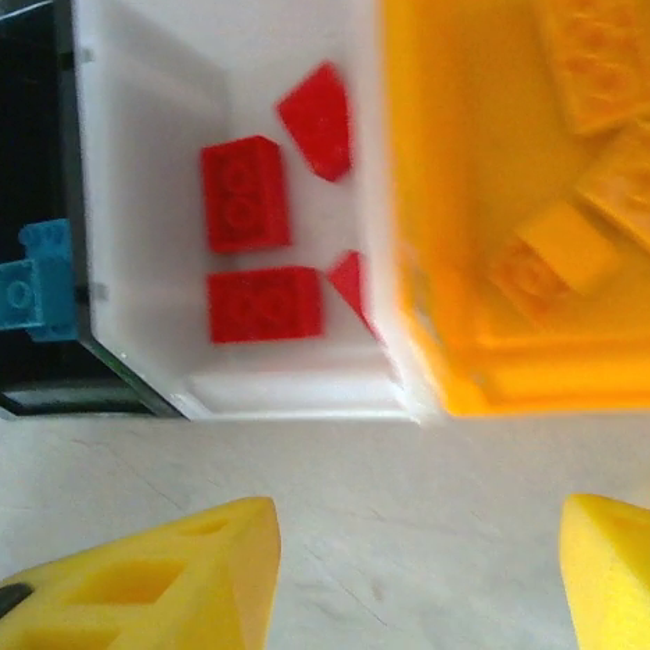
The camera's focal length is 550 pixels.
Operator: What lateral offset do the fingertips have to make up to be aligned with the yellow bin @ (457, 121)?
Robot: Right 1.7cm.
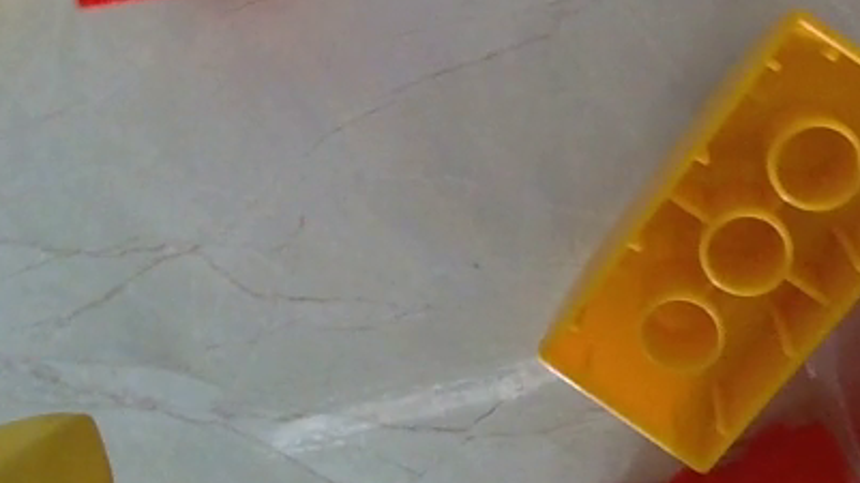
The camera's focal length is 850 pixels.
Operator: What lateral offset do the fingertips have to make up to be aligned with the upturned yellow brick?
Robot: Right 3.4cm.
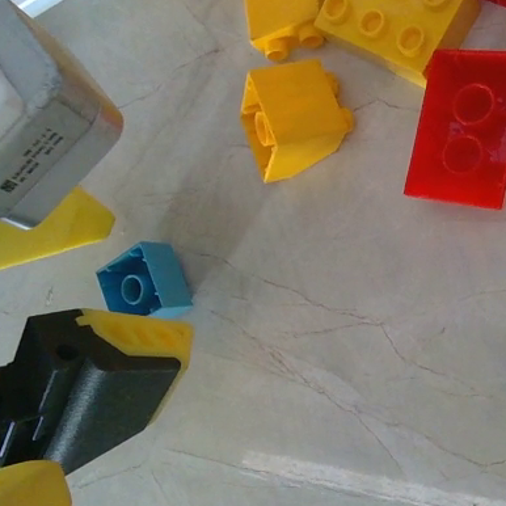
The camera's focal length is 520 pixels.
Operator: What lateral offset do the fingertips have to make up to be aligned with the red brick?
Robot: Right 4.8cm.
